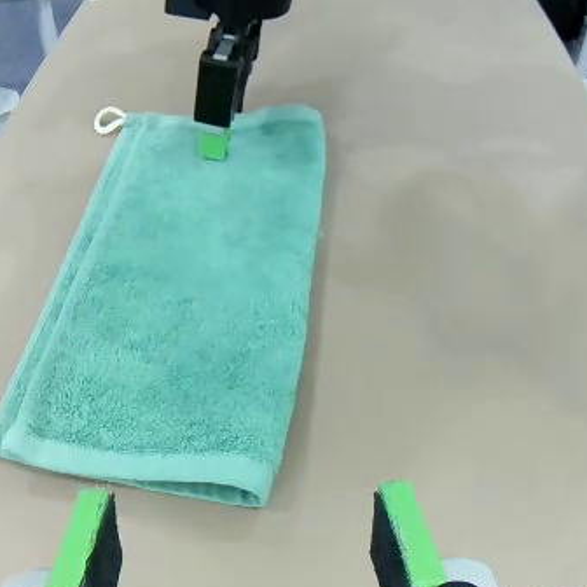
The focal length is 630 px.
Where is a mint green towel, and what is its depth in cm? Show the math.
Pixel: (177, 318)
Edge pixels: (61, 266), (308, 315)
Apparent size = sqrt((308 - 61)^2 + (315 - 266)^2) = 252 px
True size: about 18.1 cm
Depth = focal length * true size / apparent size = 630 * 18.1 / 252 = 45.2 cm
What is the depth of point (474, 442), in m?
0.365
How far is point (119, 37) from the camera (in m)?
0.641
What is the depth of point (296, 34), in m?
0.634
